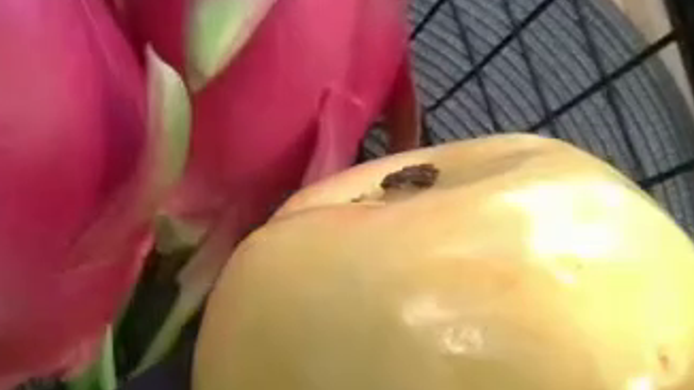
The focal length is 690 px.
Prompt: Report the depth value at the yellow pear @ <465, 384>. In m, please. A rough figure will do.
Response: 0.06 metres

Prompt: Camera-wise, pixel <399, 20> or pixel <418, 307>, which is closer?
Response: pixel <418, 307>

Prompt: Using depth, how far is pixel <605, 248> from the yellow pear @ <465, 384> in m? A rough figure will do.
Response: 0.02 metres

Prompt: What distance separates pixel <258, 218> from pixel <303, 350> in m? A rough figure will do.
Response: 0.14 metres

